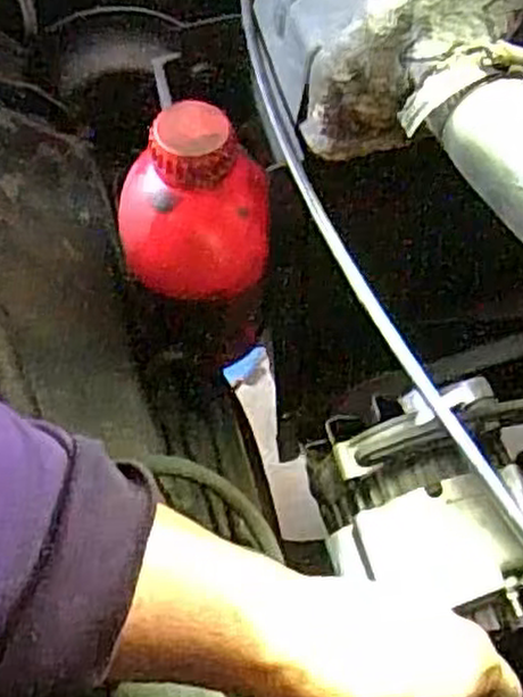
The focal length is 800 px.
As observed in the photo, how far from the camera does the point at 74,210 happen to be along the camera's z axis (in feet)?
1.90

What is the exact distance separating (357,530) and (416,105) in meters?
0.25

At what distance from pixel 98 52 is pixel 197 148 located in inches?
5.86

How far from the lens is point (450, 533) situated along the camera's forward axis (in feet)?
1.54

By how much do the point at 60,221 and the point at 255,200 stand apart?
0.591 ft

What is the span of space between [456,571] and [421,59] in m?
0.28

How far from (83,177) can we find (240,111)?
14.1cm

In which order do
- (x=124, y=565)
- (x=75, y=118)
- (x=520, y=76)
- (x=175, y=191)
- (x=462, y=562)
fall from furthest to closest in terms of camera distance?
(x=75, y=118), (x=462, y=562), (x=175, y=191), (x=520, y=76), (x=124, y=565)

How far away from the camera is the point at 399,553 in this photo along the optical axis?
0.48 metres

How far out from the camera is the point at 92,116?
1.779 ft

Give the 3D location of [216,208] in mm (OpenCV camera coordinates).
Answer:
(-24, -75, 428)

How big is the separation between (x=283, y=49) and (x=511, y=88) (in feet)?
0.42

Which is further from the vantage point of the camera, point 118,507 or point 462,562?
point 462,562

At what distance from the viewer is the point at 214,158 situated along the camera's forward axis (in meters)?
0.41

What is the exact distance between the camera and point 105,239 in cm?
58.5

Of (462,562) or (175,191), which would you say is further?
(462,562)

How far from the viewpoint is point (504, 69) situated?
0.34 m

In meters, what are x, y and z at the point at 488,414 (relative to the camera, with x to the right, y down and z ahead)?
(0.133, 0.038, 0.475)

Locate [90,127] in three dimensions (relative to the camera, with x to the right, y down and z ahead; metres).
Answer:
(-0.120, -0.155, 0.558)

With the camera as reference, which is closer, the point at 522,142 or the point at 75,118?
the point at 522,142

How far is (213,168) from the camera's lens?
1.353 feet

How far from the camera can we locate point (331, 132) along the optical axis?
0.40m

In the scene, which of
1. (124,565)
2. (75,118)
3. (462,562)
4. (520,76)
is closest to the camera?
(124,565)
